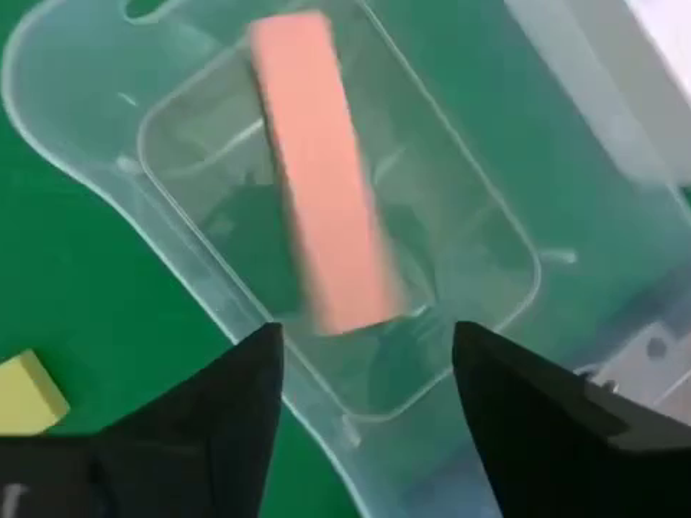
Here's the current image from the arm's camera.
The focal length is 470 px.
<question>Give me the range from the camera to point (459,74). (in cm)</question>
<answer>21.4 centimetres</answer>
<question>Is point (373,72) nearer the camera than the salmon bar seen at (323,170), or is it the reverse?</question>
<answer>the salmon bar seen at (323,170)</answer>
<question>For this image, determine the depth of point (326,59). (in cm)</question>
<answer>16.9 centimetres</answer>
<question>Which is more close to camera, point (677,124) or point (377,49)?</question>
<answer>point (677,124)</answer>
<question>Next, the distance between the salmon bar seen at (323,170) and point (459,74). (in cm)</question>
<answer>9.0 centimetres</answer>
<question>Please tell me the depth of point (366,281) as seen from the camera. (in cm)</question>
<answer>17.7 centimetres</answer>
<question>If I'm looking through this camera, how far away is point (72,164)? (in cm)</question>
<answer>18.2 centimetres</answer>
